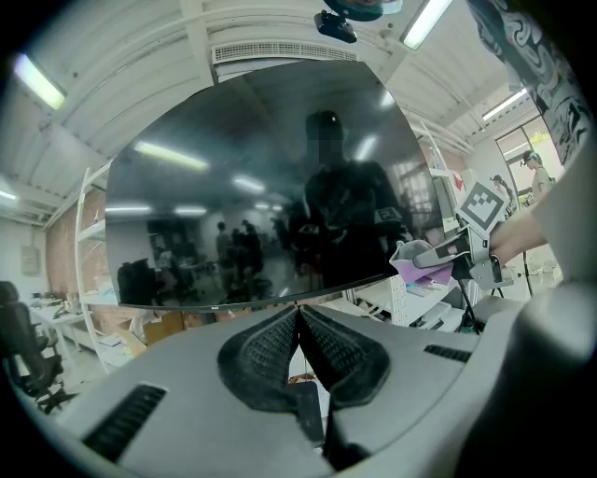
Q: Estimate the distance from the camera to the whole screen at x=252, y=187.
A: 11.9 inches.
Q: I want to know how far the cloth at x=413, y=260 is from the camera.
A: 9.0 inches.
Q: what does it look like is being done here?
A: wiping a big screen with a cloth
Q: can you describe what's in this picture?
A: a fisheye view from a gripper in a bright workshop-like office shows a large dark screen with people reflected in it, a second gripper holding something purplish on the right, and shelves, desks and an office chair around.
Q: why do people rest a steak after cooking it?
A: so it keeps its juices
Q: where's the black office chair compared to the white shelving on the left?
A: the chair is to the left of the white shelving.
